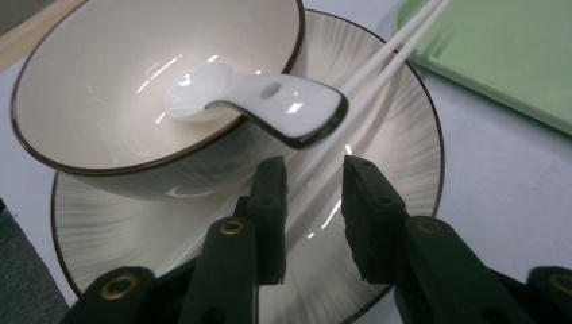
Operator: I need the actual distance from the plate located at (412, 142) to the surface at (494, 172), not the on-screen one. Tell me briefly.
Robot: ~1.9 inches
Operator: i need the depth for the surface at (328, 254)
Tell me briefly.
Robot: Maybe 5.1 inches.
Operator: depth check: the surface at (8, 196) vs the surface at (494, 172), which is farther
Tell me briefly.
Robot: The more distant is the surface at (8, 196).
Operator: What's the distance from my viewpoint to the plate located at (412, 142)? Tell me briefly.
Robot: It's 5.4 inches away.
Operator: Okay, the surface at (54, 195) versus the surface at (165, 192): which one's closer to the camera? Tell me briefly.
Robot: The surface at (165, 192), I think.
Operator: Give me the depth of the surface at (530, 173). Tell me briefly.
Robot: The camera is 5.6 inches from the surface at (530, 173).
